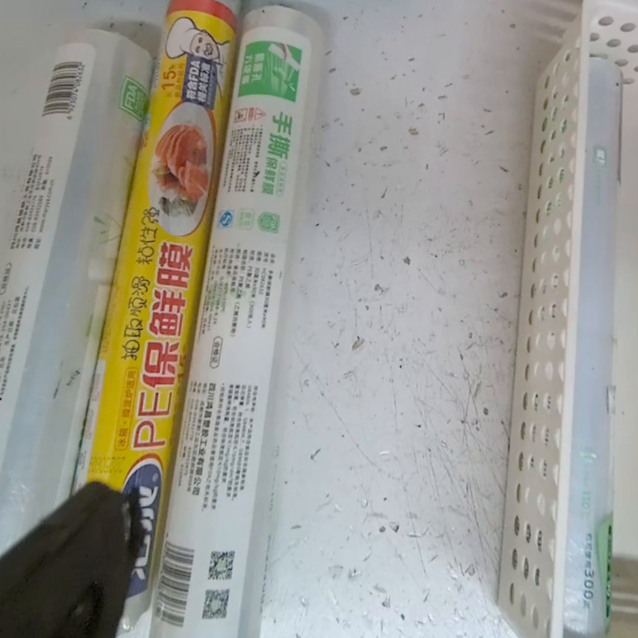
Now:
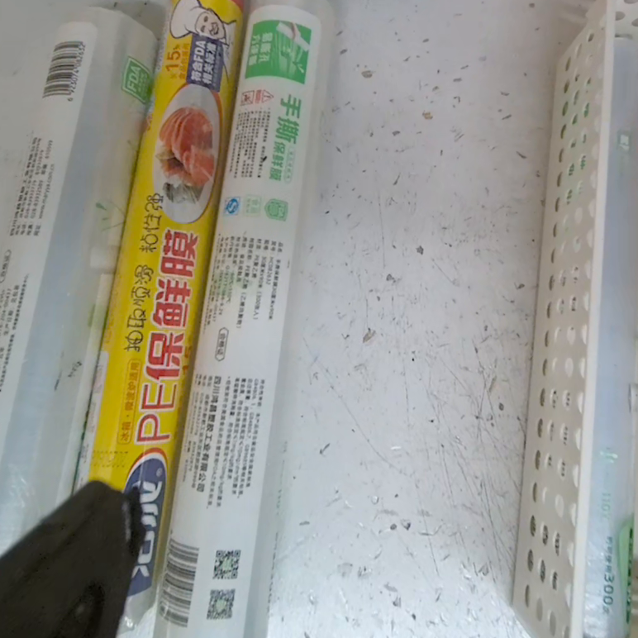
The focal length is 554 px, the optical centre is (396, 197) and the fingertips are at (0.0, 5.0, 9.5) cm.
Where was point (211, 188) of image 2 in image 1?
[206, 202]
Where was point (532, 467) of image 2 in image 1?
[516, 469]
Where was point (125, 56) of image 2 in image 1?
[122, 76]
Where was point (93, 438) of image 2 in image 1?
[91, 444]
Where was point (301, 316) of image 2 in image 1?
[293, 325]
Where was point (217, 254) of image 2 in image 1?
[212, 266]
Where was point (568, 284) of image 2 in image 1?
[548, 292]
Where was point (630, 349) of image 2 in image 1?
[607, 353]
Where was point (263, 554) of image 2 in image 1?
[256, 555]
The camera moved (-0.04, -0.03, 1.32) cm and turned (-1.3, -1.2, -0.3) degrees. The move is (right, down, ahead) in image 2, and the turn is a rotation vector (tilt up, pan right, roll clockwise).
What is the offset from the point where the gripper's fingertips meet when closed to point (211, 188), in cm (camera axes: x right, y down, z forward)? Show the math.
Same point in image 1: (206, 202)
Lens distortion: small
Without the rotation = (206, 202) rotated by (1.3, 1.2, 0.3) degrees = (219, 188)
Shift in x = 219 − 211 = 8 px, too small to triangulate
Estimated depth ≈ 28.4 cm
Right of the camera = (x − centre x) × depth / focal length = (211 − 396) × 28.4 / 554 = -9.5 cm
Down from the camera = (y − centre y) × depth / focal length = (188 − 197) × 28.4 / 554 = -0.5 cm
Offset = (right, down, depth) − fingertips = (-9.5, -0.5, 28.4) − (0.0, 5.0, 9.5) = (-9.5, -5.5, 18.9) cm
Is that point where the fingertips would close? no
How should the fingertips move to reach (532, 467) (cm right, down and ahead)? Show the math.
Same point in image 1: (516, 469)
Lens distortion: small
Without the rotation = (516, 469) rotated by (1.3, 1.2, 0.3) degrees = (525, 455)
Shift in y = 455 − 467 = -12 px
Pixels from centre = 455 − 197 = 258 px
Depth = (focal length × move down − pixels from centre × move ahead) / shift = (554 × (-0.03) − 258 × 1.32) / (-12) = (-16.62 − 340.56) / (-12) = -357.18 / (-12) = 29.8 cm
Right of the camera ≈ 7.3 cm
Down from the camera ≈ 13.6 cm
Offset = (right, down, depth) − fingertips = (7.3, 13.6, 29.8) − (0.0, 5.0, 9.5) = (7.3, 8.6, 20.3) cm
Is that point where the fingertips would close? no
